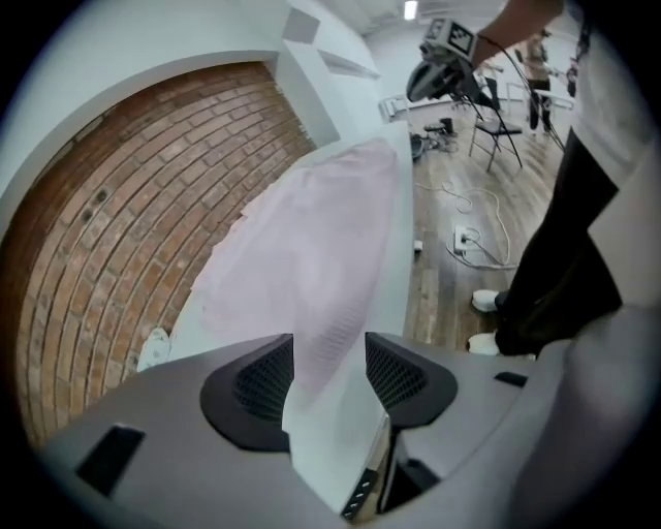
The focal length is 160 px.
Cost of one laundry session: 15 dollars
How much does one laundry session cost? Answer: 15 dollars
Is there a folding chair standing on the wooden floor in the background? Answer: Yes, a dark folding chair stands on the floor in the background.
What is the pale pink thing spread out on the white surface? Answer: It is a piece of thin pink fabric, possibly a garment.
depth from camera for the garment seen at (311, 259)
I need it in metres. Answer: Its depth is about 0.192 m.
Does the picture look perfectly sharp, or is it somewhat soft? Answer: The picture is somewhat soft, with fine details blurred.
